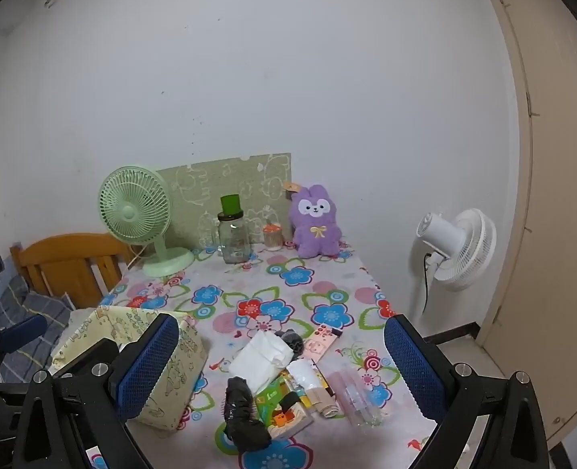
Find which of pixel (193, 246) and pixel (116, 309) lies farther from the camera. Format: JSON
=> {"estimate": "pixel (193, 246)"}
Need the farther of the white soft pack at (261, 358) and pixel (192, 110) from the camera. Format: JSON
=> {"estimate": "pixel (192, 110)"}
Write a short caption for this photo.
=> Robot gripper facing a cluttered flowery table
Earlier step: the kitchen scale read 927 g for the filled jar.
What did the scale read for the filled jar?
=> 927 g
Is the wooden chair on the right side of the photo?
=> No
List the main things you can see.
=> Two fans, purple plush toy, jar, box, packets, floral tablecloth, wooden chair, door
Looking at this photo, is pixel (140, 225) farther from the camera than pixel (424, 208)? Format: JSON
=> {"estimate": false}
